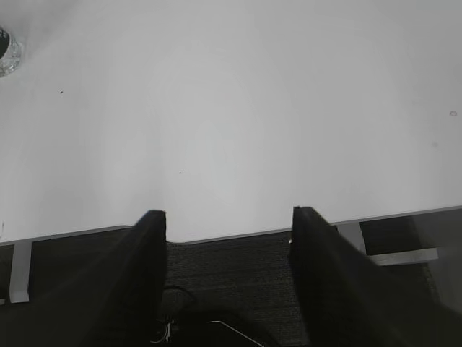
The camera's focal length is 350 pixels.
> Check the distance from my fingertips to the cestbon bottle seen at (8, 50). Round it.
Roughly 39 centimeters
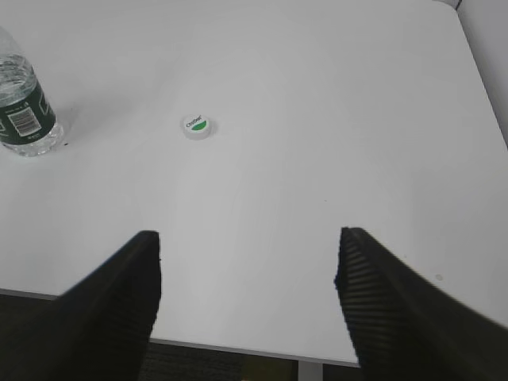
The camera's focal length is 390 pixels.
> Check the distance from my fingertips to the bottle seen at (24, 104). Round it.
Roughly 33 centimeters
